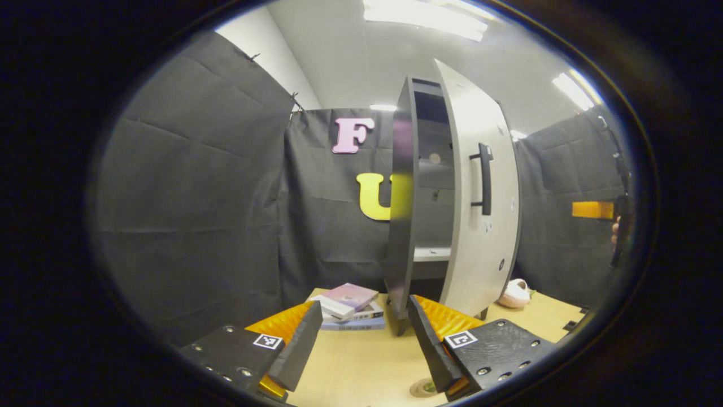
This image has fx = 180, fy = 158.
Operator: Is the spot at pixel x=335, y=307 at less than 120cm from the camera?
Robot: yes
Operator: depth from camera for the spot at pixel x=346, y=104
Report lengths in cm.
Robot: 279.1cm
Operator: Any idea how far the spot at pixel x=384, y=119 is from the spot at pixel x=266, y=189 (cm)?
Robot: 100.9cm
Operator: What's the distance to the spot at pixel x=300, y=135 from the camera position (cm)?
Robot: 116.3cm
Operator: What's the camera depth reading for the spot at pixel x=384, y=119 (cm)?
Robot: 122.3cm
